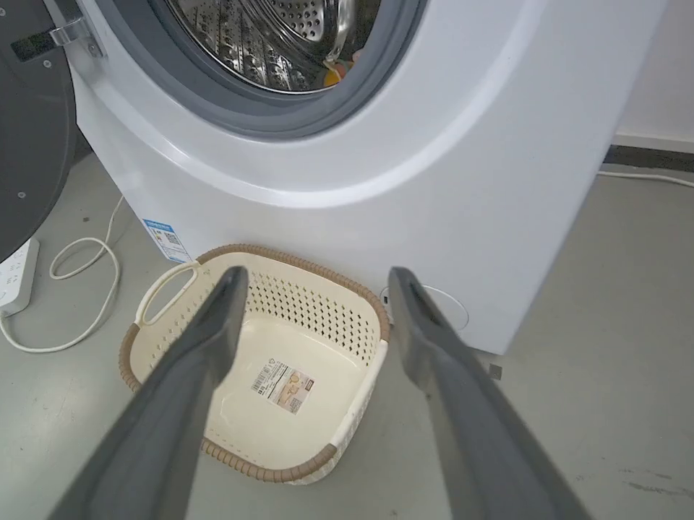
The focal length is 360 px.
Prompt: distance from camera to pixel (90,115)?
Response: 43.4 centimeters

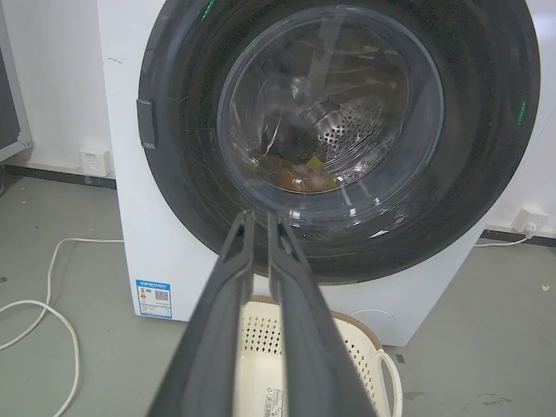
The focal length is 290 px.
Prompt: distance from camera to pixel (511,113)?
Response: 34.5 centimeters

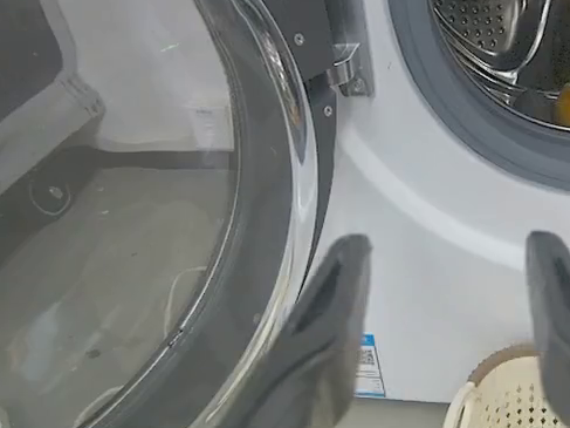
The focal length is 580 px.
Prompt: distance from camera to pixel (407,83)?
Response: 44.6 centimeters

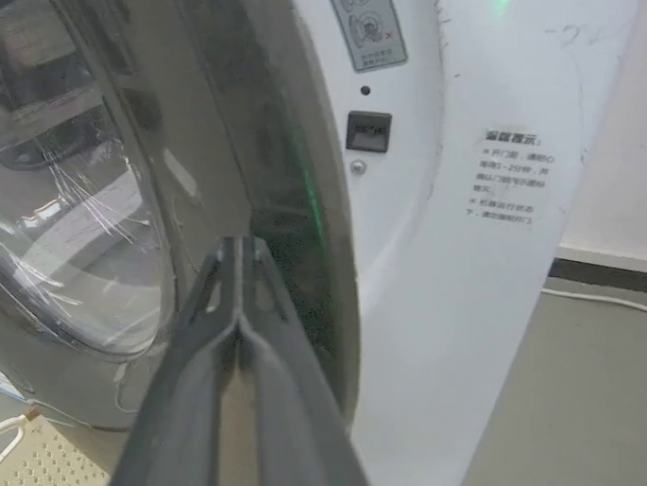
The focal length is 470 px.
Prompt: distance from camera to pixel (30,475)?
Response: 47.2 centimeters

